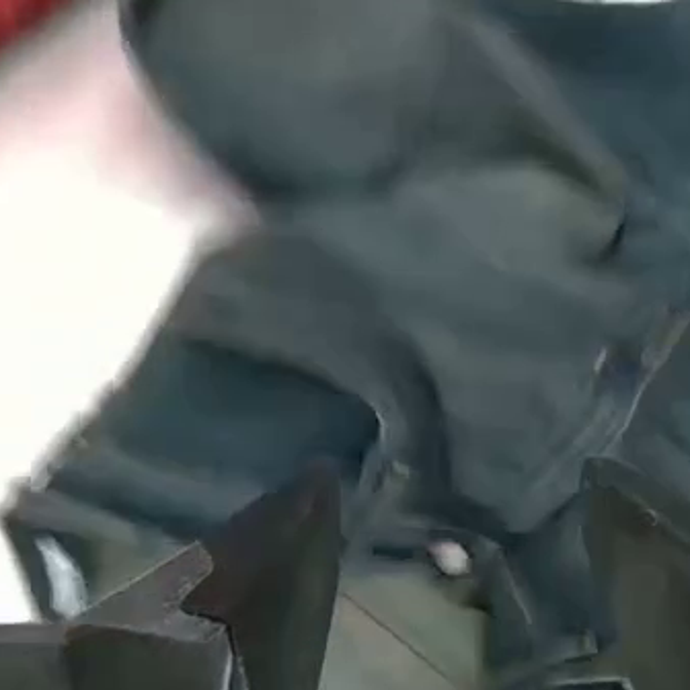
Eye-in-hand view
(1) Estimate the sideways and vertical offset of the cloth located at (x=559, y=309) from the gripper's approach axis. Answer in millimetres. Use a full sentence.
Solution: To center the cloth located at (x=559, y=309) on the tool axis, the gripper moves 70 millimetres right and 27 millimetres down.
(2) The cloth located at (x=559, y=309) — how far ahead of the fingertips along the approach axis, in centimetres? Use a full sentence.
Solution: The gripper's remaining advance to be level with the cloth located at (x=559, y=309) is 22.8 centimetres.
